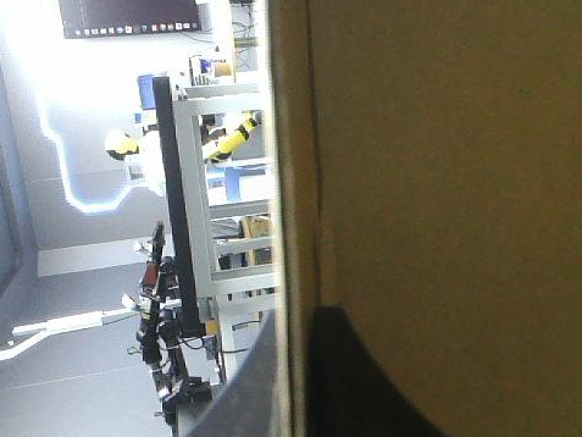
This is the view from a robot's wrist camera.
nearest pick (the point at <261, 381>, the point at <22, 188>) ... point at <261, 381>
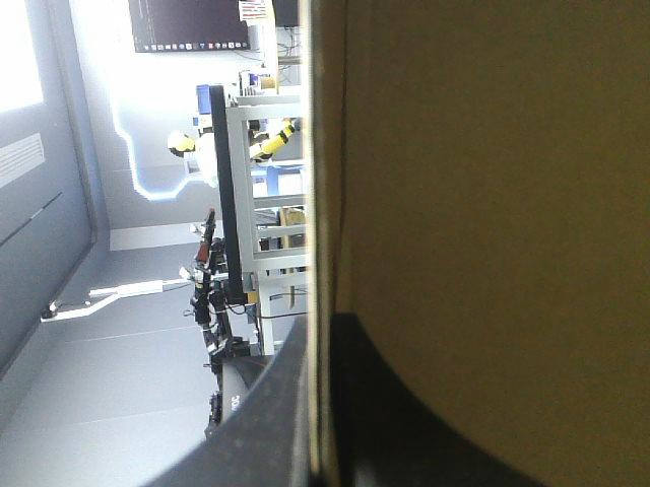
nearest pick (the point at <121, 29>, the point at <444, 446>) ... point at <444, 446>
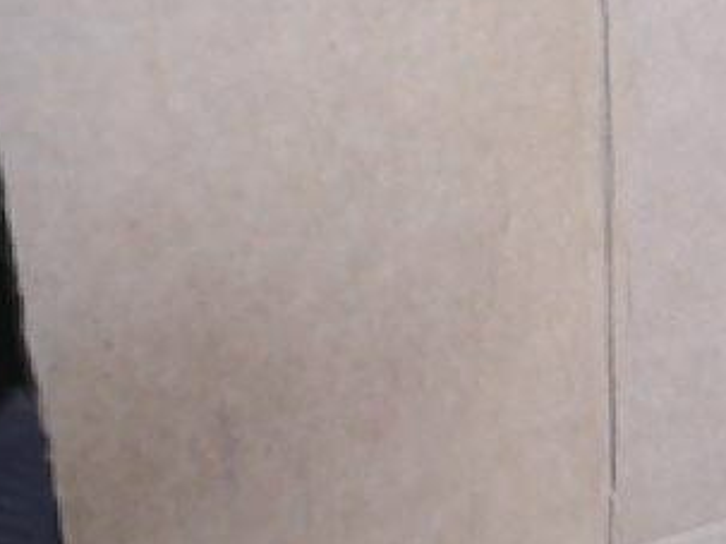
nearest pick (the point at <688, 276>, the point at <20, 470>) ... point at <20, 470>
